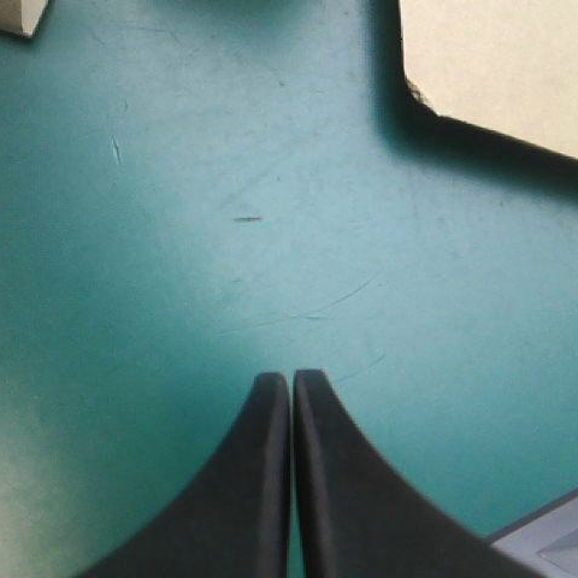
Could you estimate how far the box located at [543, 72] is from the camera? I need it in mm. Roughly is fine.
It's about 223 millimeters away.
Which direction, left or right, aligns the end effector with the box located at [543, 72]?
That's right.
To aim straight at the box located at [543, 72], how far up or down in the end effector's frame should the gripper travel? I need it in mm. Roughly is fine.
58 millimeters up in the wrist view.
